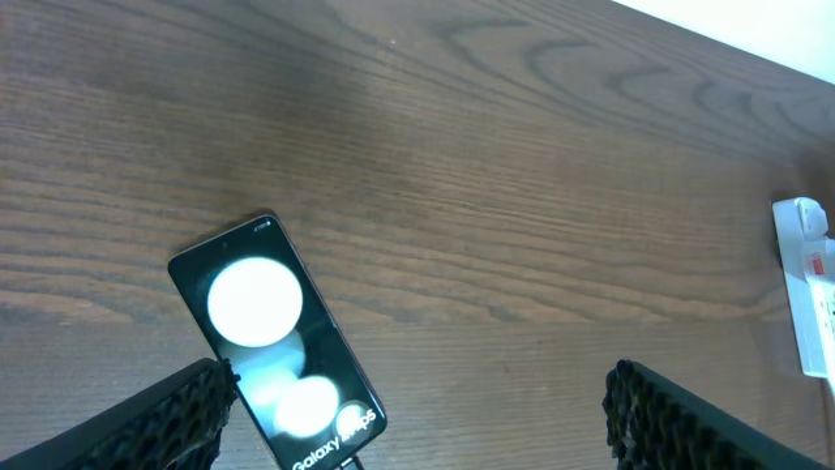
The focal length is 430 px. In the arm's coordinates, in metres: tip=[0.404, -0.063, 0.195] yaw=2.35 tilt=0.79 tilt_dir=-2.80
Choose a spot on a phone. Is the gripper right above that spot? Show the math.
Phone: pixel (282, 341)
Going straight down, the gripper lands at: (296, 355)
Offset right in the picture: about -0.010 m
Offset up in the picture: about 0.008 m
Picture right, in the arm's axes = (cos(yaw), sin(yaw)) = (cos(2.35), sin(2.35)) = (-0.703, 0.711)
Picture up, in the arm's axes = (-sin(yaw), cos(yaw)) = (-0.711, -0.703)
Move = offset right * picture right + offset up * picture up = -0.010 * (-0.703, 0.711) + 0.008 * (-0.711, -0.703) = (0.001, -0.013) m
Goal = tip + move = (0.404, -0.063) + (0.001, -0.013) = (0.405, -0.076) m
Distance to move = sqrt(0.001^2 + (-0.013)^2) = 0.013 m
Lined up (within 0.02 m)? 0.013 < 0.02, so yes
